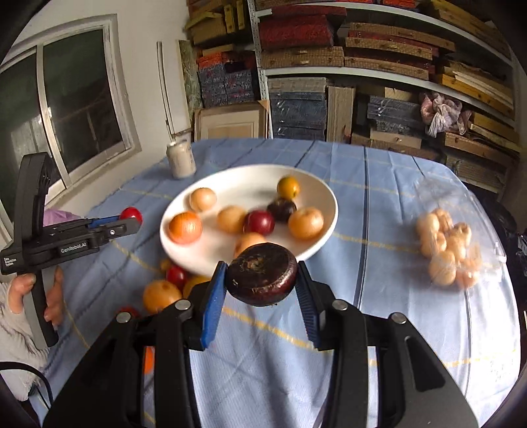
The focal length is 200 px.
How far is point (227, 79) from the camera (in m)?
1.307
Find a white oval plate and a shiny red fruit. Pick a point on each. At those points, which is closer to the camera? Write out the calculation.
White oval plate: pixel (249, 188), depth ≈ 37.3 cm
Shiny red fruit: pixel (259, 220), depth ≈ 24.3 cm
Compare the depths: 24.3 < 37.3
Closer: shiny red fruit
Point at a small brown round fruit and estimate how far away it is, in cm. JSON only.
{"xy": [260, 277], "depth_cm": 10.4}
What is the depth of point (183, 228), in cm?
24.7
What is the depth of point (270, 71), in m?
1.090
